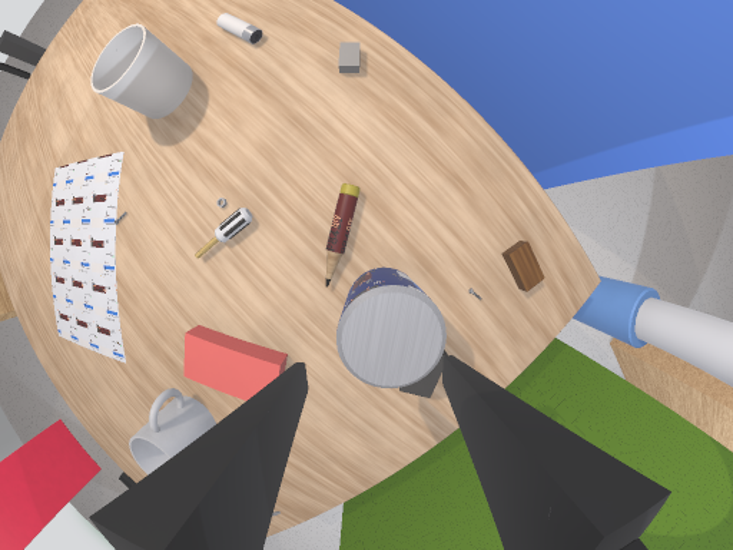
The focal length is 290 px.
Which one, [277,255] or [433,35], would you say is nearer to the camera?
[277,255]

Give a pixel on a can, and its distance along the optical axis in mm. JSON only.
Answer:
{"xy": [390, 330], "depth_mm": 184}

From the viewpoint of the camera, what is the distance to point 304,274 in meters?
0.290

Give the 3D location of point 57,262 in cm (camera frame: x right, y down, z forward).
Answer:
(-51.4, -2.0, 28.9)

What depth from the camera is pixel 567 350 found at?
24.55 inches

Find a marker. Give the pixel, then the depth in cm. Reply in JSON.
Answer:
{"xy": [341, 227], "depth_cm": 26.5}

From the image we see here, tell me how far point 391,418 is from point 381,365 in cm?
16.7

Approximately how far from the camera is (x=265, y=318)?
0.297 meters

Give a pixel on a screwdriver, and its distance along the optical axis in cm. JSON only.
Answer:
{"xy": [228, 229], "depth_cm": 26.6}

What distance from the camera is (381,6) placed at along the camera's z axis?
0.546 meters

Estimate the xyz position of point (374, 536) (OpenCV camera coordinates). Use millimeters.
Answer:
(21, 709, 567)

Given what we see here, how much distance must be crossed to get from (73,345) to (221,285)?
0.362 m

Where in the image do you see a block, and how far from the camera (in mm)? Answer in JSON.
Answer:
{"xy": [229, 363], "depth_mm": 273}

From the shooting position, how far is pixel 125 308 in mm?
298

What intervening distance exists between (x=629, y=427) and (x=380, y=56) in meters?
0.705

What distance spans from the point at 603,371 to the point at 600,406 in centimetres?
9.0

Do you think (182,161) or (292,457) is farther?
(292,457)

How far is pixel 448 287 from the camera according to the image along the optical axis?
291 mm

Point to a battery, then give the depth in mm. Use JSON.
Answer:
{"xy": [239, 27], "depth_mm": 230}

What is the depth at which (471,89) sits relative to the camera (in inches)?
24.58

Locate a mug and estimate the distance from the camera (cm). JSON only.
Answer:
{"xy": [169, 430], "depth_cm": 24.3}

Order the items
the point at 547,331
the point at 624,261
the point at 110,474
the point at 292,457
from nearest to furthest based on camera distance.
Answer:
the point at 547,331 < the point at 292,457 < the point at 624,261 < the point at 110,474

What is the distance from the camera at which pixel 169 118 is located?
26.4 cm
